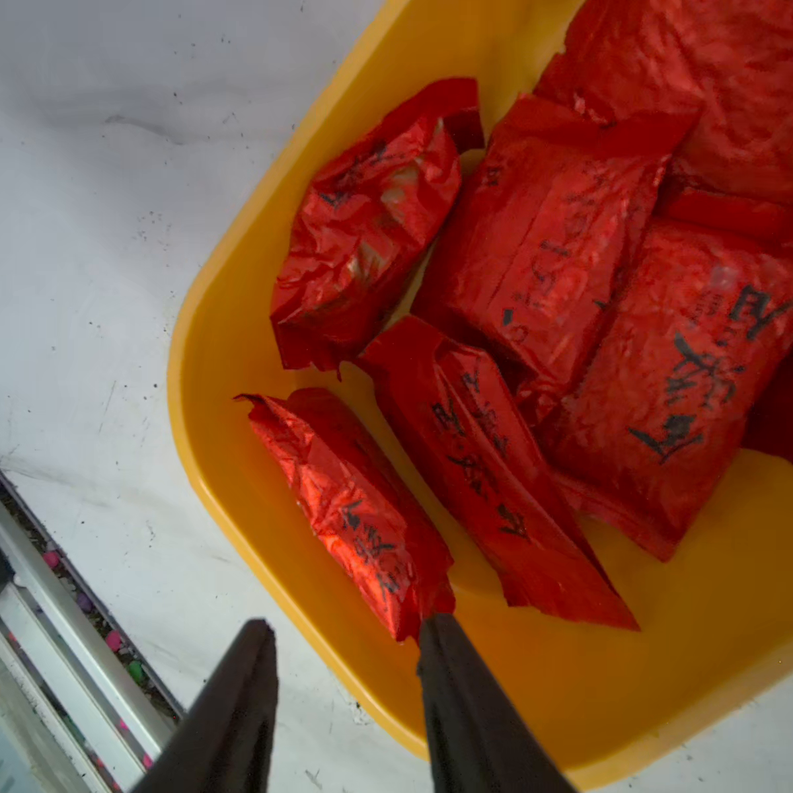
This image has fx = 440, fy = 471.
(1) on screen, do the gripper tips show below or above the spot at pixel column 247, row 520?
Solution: below
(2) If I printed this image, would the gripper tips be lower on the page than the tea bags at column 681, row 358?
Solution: yes
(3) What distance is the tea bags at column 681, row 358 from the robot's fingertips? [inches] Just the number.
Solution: 4.4
